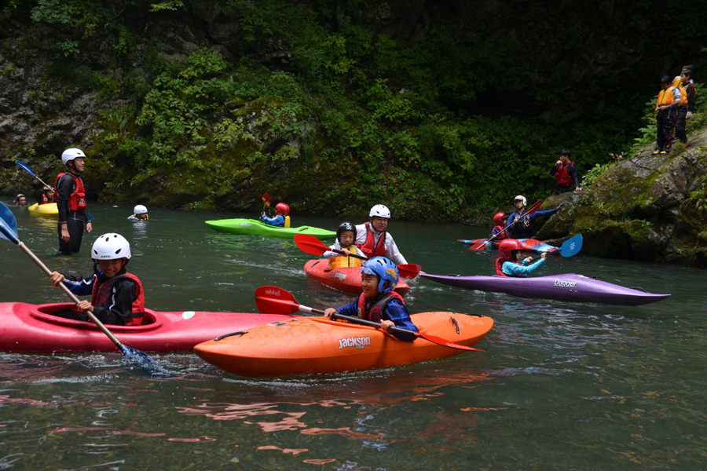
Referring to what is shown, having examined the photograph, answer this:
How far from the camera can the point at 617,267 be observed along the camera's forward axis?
370 inches

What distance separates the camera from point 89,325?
383 cm

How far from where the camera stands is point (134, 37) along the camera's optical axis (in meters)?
17.1

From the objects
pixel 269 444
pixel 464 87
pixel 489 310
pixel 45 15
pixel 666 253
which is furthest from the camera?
pixel 464 87

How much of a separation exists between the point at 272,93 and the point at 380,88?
14.9ft

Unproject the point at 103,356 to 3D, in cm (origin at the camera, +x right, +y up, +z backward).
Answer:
(-191, -93, -377)

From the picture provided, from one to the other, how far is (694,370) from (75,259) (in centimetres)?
770

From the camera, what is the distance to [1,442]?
2.49m

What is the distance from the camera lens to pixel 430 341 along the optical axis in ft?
13.5

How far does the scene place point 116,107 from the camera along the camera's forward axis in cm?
1670

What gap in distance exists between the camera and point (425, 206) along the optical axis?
674 inches

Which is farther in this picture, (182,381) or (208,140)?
(208,140)

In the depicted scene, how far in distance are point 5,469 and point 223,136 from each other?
14.2 meters

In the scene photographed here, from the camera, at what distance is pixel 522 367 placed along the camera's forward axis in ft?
13.2

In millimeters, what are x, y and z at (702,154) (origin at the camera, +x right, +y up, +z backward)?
(6918, 1611, -9805)

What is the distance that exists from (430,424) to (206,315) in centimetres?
225

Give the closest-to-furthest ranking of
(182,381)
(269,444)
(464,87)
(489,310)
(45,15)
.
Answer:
(269,444)
(182,381)
(489,310)
(45,15)
(464,87)

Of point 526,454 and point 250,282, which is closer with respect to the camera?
point 526,454

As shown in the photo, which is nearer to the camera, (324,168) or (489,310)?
(489,310)

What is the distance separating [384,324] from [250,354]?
1069 millimetres

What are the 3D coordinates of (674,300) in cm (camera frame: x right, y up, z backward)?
(434, -88, -670)

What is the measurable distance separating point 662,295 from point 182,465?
227 inches

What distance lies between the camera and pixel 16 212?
12594 mm
